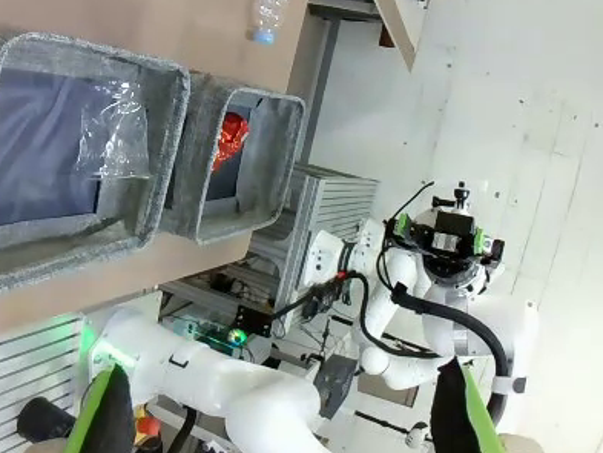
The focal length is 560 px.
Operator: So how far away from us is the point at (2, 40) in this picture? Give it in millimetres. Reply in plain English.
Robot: In this image, the depth of the point at (2, 40) is roughly 350 mm.
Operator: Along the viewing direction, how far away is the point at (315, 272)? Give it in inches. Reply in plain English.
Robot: The point at (315, 272) lies at roughly 81.6 in from the camera.
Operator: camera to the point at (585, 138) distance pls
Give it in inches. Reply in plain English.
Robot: The distance from the camera to the point at (585, 138) is 123.8 in.
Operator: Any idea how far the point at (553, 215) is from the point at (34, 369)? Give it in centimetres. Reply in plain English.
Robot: From the point at (553, 215) to the point at (34, 369) it is 320.0 cm.
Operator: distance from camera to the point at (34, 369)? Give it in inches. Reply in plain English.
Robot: The point at (34, 369) is at a depth of 31.9 in.
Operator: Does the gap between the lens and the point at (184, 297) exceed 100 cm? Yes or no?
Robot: Yes
